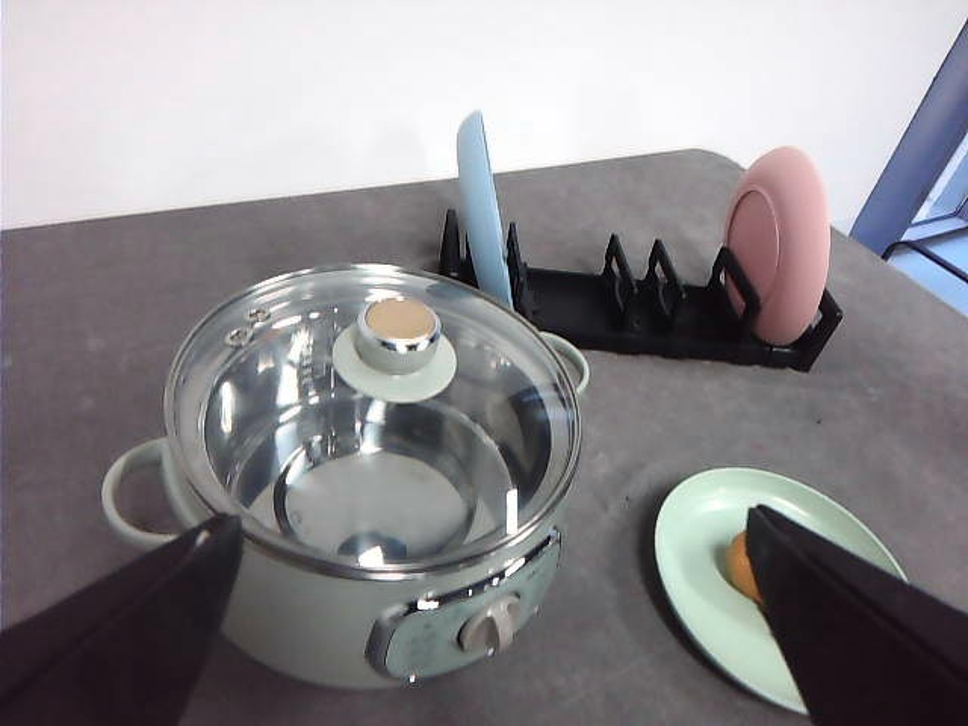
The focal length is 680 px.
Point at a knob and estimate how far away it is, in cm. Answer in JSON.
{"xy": [489, 631], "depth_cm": 37.0}
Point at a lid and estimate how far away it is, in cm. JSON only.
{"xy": [381, 419], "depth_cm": 51.7}
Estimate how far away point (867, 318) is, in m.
0.87
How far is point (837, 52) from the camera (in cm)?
123.7
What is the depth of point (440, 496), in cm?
50.7
